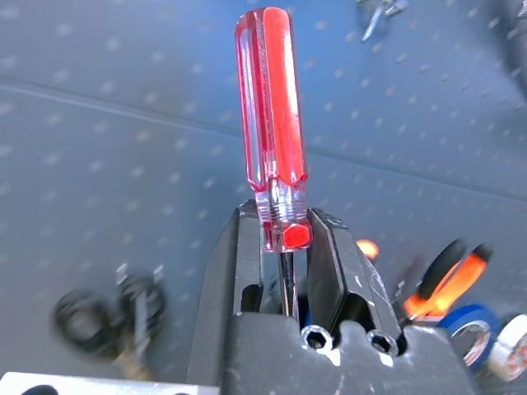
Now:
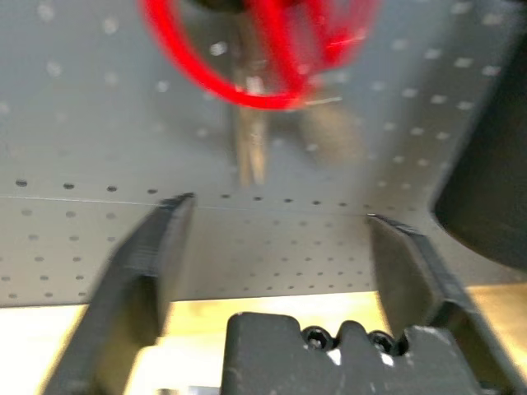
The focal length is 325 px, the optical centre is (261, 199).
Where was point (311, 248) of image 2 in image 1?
out of view
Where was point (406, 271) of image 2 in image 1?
on the gripper
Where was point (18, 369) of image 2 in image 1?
out of view
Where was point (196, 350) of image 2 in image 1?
out of view
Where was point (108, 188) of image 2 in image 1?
out of view
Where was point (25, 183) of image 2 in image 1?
out of view
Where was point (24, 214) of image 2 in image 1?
out of view
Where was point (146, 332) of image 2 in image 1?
on the gripper
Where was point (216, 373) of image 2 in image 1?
out of view
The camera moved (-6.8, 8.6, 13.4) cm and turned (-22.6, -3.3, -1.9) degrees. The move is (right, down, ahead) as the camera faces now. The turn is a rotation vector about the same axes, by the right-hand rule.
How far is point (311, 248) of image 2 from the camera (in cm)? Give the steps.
Match in image 1: out of view, so can't triangulate
Depth by eye ≈ 29.2 cm
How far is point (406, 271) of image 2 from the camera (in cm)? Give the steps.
Match in image 1: it moves with the camera, so can't triangulate
Depth by eye ≈ 9.5 cm
